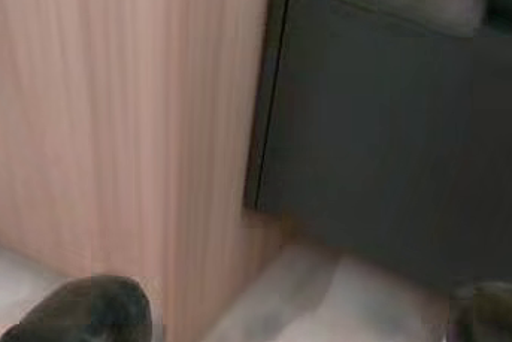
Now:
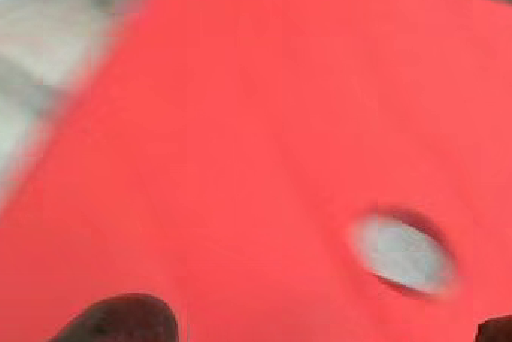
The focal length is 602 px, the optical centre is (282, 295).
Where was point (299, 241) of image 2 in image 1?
out of view
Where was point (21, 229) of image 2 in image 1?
out of view
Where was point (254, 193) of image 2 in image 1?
out of view
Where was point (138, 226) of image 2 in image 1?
out of view
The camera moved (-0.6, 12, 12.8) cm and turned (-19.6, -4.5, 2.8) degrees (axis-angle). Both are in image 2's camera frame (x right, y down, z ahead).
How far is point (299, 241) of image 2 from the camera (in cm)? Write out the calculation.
Same point in image 1: out of view, so can't triangulate
Depth by eye ≈ 18.3 cm
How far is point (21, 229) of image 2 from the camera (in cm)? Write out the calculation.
Same point in image 1: out of view, so can't triangulate
Depth by eye ≈ 18.5 cm
